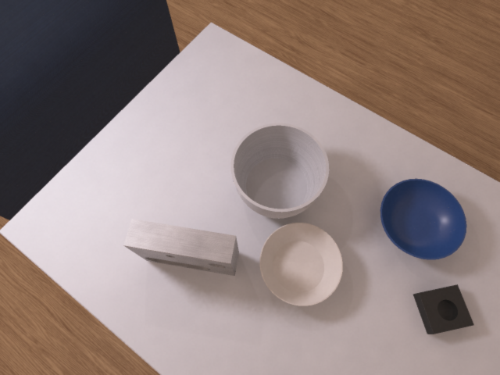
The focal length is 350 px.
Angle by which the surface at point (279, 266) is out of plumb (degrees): 90
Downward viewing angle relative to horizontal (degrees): 68
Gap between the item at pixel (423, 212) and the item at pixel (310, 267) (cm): 8.3
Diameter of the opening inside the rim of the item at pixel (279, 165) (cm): 15.1
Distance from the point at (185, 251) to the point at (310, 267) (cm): 22.3
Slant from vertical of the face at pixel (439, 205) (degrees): 41
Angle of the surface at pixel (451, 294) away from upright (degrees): 90
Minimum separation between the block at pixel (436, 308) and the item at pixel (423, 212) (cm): 4.7
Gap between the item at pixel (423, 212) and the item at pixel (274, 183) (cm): 10.5
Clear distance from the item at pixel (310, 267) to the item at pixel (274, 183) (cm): 1.1
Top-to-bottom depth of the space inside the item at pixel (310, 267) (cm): 3.5
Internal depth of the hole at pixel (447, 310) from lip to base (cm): 1.4
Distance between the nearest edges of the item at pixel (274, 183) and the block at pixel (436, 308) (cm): 21.9
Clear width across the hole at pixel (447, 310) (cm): 3.1
